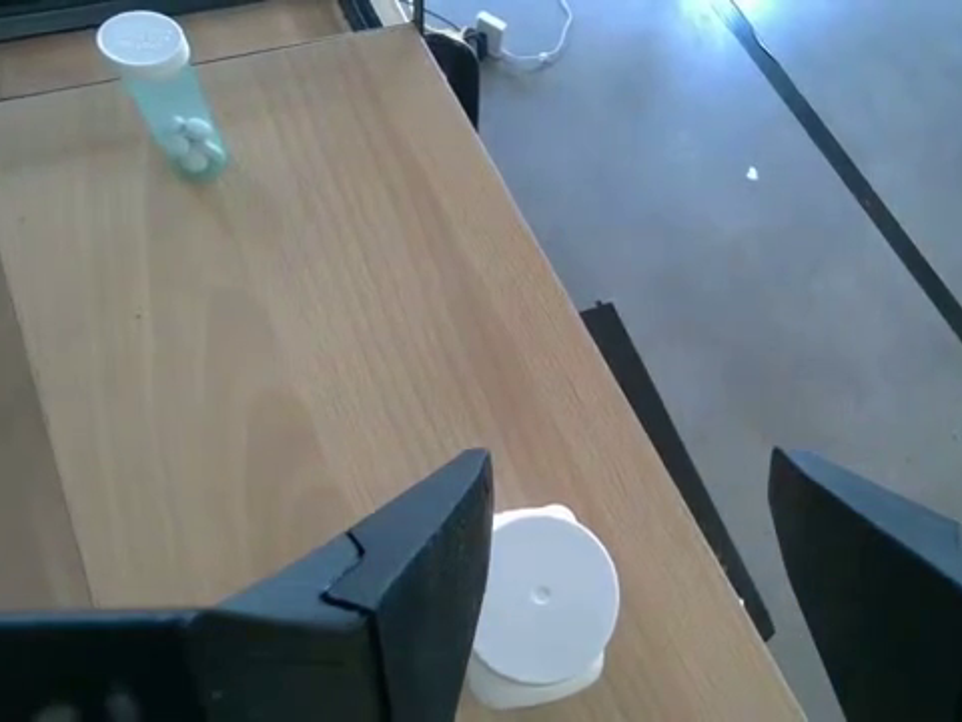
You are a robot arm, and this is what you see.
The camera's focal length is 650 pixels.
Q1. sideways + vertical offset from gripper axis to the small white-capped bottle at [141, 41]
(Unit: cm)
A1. 16.0 to the left / 8.2 up

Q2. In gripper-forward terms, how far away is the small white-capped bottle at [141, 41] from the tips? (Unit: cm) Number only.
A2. 14.7

